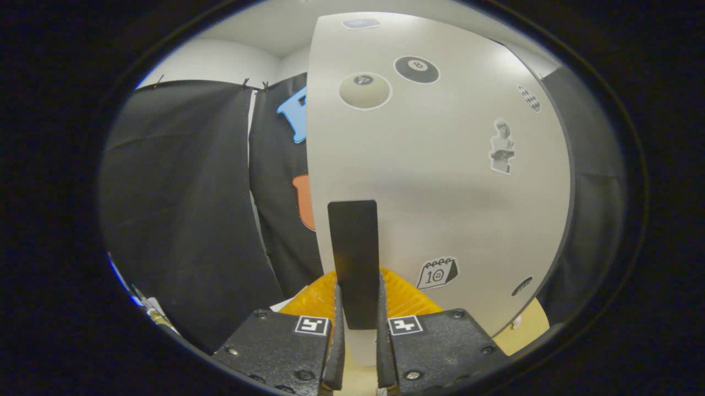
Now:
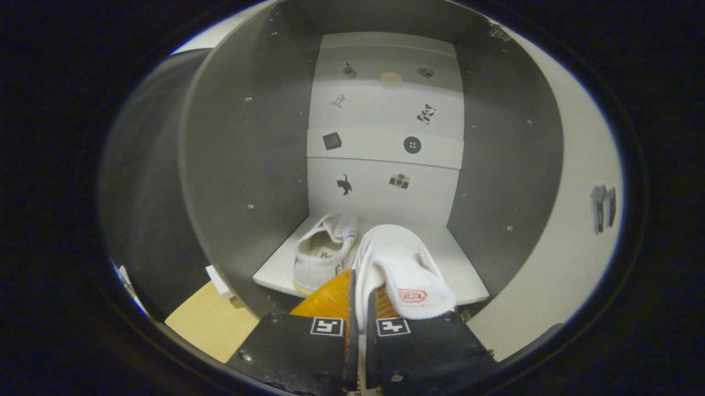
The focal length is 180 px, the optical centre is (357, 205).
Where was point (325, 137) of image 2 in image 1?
hidden
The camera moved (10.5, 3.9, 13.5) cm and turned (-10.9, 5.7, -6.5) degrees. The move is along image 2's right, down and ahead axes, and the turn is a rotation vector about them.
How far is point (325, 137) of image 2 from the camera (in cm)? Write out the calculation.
In image 1: hidden, so can't triangulate
Depth ≈ 35.1 cm
